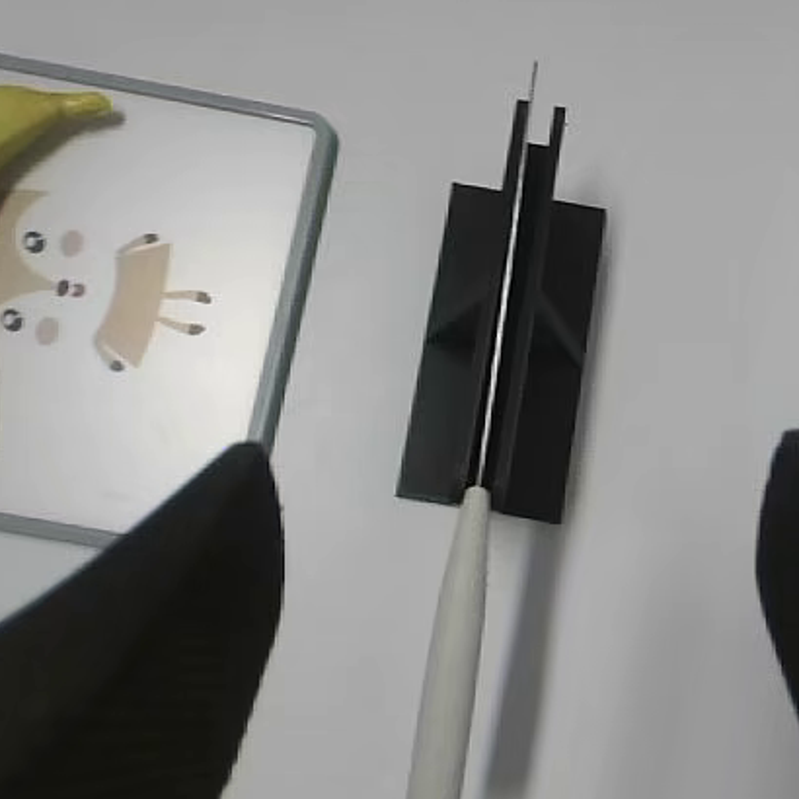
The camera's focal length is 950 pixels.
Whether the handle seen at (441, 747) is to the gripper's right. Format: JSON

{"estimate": false}

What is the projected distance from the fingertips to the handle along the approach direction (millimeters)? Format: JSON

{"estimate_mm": 135}

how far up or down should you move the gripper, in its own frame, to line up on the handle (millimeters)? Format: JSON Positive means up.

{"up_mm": -191}

